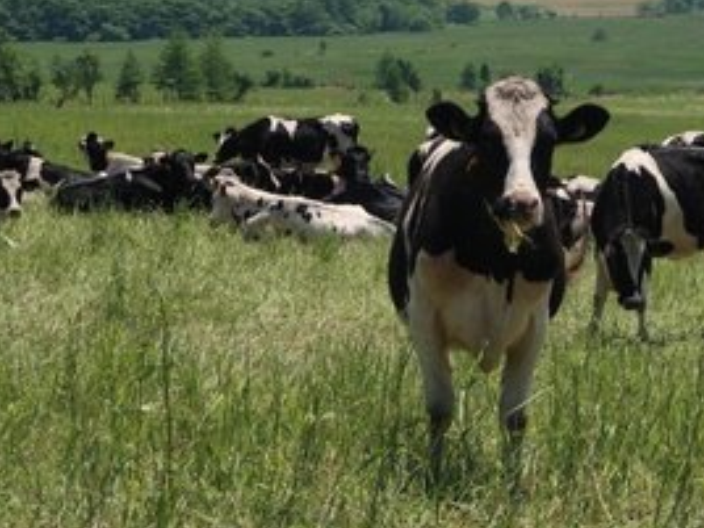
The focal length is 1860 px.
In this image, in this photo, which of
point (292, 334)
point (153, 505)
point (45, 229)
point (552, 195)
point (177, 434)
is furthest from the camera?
point (45, 229)

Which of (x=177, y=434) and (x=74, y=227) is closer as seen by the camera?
(x=177, y=434)

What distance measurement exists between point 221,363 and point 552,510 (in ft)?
12.2

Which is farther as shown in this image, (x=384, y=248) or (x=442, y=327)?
(x=384, y=248)

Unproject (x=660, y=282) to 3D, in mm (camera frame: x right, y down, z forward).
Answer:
(2902, 181, 17403)

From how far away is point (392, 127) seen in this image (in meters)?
52.8

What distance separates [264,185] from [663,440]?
15147 mm

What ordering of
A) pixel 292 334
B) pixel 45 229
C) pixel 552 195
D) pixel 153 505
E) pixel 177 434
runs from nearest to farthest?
pixel 153 505 → pixel 177 434 → pixel 552 195 → pixel 292 334 → pixel 45 229

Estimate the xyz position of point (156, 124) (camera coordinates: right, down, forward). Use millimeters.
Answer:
(-4964, -3560, 47969)

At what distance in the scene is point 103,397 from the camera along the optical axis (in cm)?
815

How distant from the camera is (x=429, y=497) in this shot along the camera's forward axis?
7.00m

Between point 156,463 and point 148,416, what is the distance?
0.76 metres

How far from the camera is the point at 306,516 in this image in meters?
6.48

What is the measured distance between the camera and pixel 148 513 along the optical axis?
6264 mm

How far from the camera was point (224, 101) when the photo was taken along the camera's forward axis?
74.3 meters

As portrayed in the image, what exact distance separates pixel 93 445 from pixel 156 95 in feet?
237

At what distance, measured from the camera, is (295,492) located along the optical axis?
666 centimetres

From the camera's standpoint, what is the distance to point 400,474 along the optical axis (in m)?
7.16

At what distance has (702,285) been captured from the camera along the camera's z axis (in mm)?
17413

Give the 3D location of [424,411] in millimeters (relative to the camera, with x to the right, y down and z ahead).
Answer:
(346, 698, 8929)

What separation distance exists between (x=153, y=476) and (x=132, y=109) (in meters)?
51.8

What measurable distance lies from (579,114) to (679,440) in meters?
1.84

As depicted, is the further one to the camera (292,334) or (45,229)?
(45,229)
